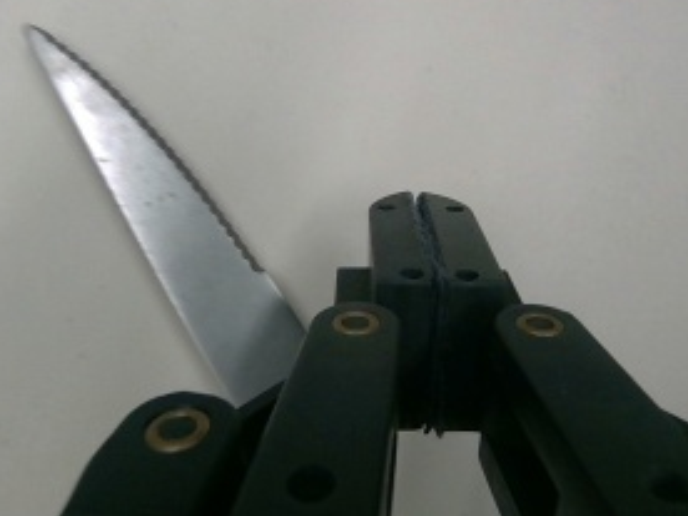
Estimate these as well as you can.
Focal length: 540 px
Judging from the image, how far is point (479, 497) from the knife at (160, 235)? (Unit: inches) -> 3.5 inches
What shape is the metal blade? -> It is long and tapers to a point.
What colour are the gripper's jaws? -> Black or very dark
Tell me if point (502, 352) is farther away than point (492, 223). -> No
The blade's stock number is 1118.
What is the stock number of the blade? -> 1118
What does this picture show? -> A dark robot gripper with its jaws closed is in front of a serrated metal blade on a plain pale surface.
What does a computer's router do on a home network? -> It passes data between the devices on the network and the internet.
